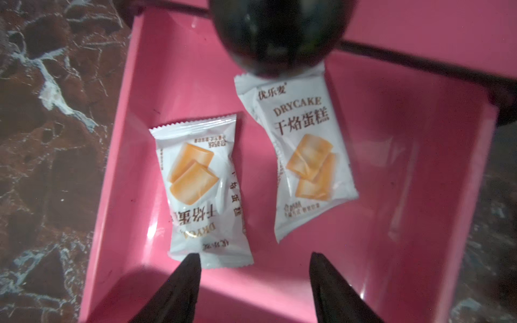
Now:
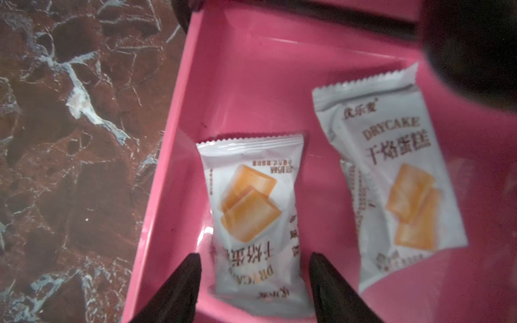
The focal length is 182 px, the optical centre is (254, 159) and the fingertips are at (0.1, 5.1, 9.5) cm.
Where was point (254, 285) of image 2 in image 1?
[198, 238]
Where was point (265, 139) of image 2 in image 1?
[206, 121]
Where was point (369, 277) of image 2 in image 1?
[284, 225]
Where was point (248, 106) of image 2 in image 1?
[194, 94]
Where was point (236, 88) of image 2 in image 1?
[184, 79]
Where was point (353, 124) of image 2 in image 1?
[266, 104]
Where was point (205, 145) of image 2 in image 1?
[157, 130]
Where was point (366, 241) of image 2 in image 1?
[280, 196]
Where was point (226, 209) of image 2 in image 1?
[174, 180]
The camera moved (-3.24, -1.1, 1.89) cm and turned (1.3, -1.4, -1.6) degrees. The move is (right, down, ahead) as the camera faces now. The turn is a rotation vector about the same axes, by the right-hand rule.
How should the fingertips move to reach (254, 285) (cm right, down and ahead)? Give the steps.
Match in image 1: (198, 238)
Lens distortion: small
With the camera's turn undone = (198, 238) rotated by (-1.3, 1.4, 1.6) degrees = (200, 241)
Shift in x = 200 - 254 = -54 px
Pixels from centre = 200 - 254 = -54 px
Depth = (focal length × move right - pixels from centre × move ahead) / shift = (182 × (-3.24) - (-54) × 1.89) / (-54) = (-589.68 - (-102.06)) / (-54) = -487.62 / (-54) = 9.0 cm
Right of the camera ≈ 0.0 cm
Down from the camera ≈ 5.9 cm
From the fingertips = (right, down, depth) - fingertips = (0.0, 5.9, 9.0) - (0.1, 5.1, 9.5) = (-0.1, 0.8, -0.5) cm
Between the fingers? yes
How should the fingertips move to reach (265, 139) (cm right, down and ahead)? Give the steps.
Match in image 1: (206, 121)
Lens distortion: small
With the camera's turn undone = (206, 121) rotated by (-1.3, 1.4, 1.6) degrees = (212, 124)
Shift in x = 212 - 265 = -53 px
Pixels from centre = 212 - 254 = -42 px
Depth = (focal length × move right - pixels from centre × move ahead) / shift = (182 × (-3.24) - (-42) × 1.89) / (-53) = (-589.68 - (-79.38)) / (-53) = -510.3 / (-53) = 9.6 cm
Right of the camera = (x - centre x) × depth / focal length = (265 - 254) × 9.6 / 182 = 0.6 cm
Down from the camera = (y - centre y) × depth / focal length = (139 - 159) × 9.6 / 182 = -1.1 cm
From the fingertips = (right, down, depth) - fingertips = (0.6, -1.1, 9.6) - (0.1, 5.1, 9.5) = (0.5, -6.2, 0.1) cm
Between the fingers? no
